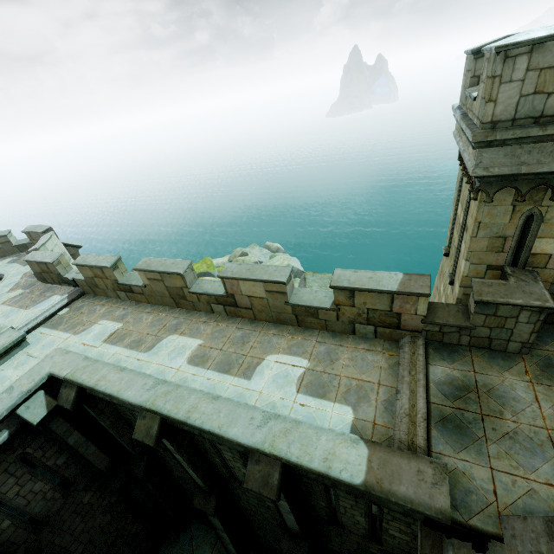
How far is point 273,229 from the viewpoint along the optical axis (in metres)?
72.2

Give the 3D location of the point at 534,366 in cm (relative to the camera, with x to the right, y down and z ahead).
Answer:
(565, 197, 608)

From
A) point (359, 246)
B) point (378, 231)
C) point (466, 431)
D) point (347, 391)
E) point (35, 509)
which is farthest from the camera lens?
point (378, 231)

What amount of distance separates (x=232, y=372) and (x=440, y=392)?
5.10 metres

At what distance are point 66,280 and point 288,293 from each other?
37.5ft

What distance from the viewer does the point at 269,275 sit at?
8102 mm

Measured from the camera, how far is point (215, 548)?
1227 centimetres

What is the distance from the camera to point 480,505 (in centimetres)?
442

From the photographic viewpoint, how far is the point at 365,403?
635cm

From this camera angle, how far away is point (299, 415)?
6422 millimetres

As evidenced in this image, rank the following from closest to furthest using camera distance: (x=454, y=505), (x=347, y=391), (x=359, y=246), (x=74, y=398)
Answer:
(x=454, y=505)
(x=347, y=391)
(x=74, y=398)
(x=359, y=246)

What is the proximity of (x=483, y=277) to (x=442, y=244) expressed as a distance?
2314 inches

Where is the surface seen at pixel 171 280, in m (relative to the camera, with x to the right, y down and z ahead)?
(-3.75, 0.14, 9.88)

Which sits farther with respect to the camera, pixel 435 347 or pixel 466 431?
pixel 435 347

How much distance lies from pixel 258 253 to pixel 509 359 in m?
26.7

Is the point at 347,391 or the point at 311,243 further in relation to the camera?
the point at 311,243

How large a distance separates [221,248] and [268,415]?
2469 inches

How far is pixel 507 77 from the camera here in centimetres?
460

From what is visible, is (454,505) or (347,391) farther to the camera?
(347,391)

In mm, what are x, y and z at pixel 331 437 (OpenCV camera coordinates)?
(1057, 3089, 5328)

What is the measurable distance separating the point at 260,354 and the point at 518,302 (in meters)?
6.19

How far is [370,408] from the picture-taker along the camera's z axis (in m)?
6.25

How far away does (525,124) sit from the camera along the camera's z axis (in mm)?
4844
